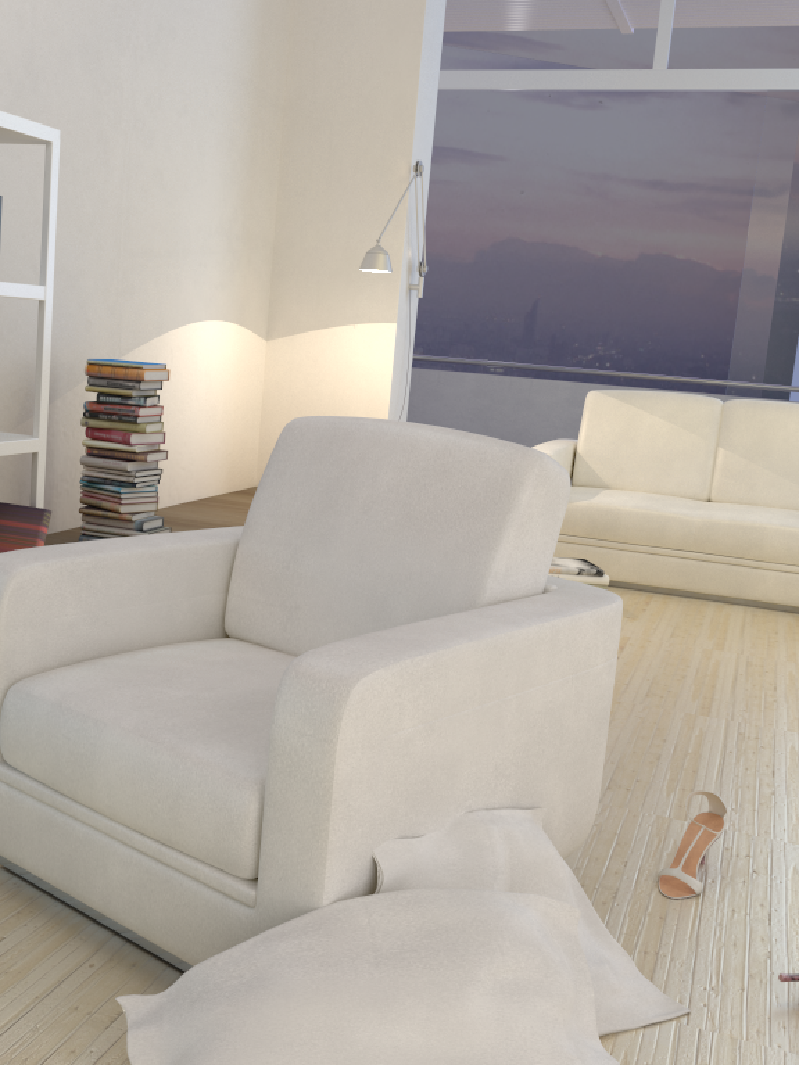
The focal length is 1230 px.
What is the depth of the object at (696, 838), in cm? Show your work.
Endpoints: (711, 792), (675, 898)
Real span ~ 22.5 cm
Span in pixels = sqrt((711 - 675)**2 + (898 - 792)**2) = 112 px
Distance from the camera = focal length * real span / span in pixels = 1230 * 22.5 / 112 = 247.1 cm
